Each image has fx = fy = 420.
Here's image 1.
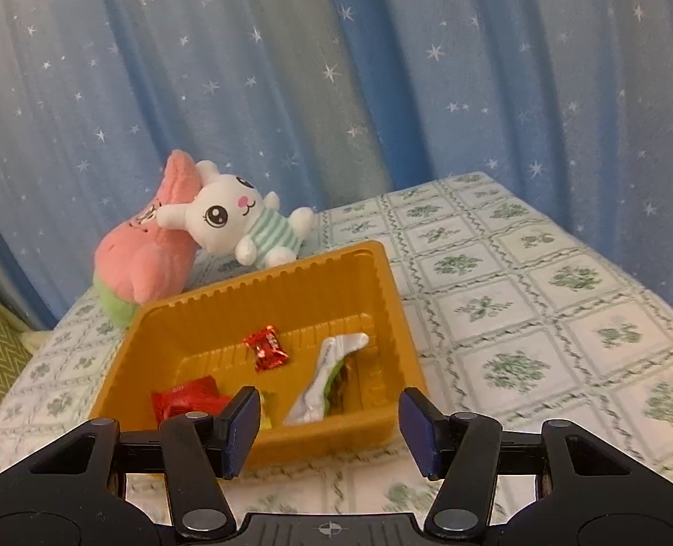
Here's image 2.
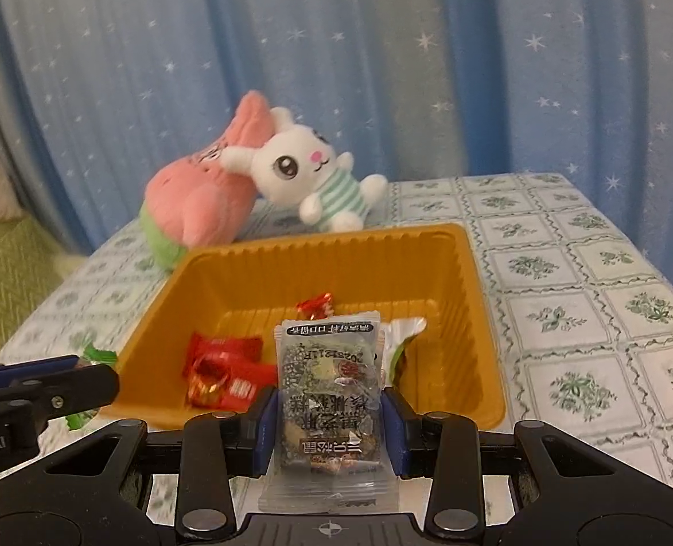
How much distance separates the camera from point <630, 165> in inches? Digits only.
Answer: 24.7
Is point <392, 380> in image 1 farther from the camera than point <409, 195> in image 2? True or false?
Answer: false
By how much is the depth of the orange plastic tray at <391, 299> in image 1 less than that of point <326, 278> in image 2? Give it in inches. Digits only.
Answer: 2.6
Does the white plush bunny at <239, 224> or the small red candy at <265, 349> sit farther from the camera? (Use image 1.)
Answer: white plush bunny
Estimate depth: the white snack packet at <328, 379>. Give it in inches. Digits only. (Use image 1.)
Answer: 13.0
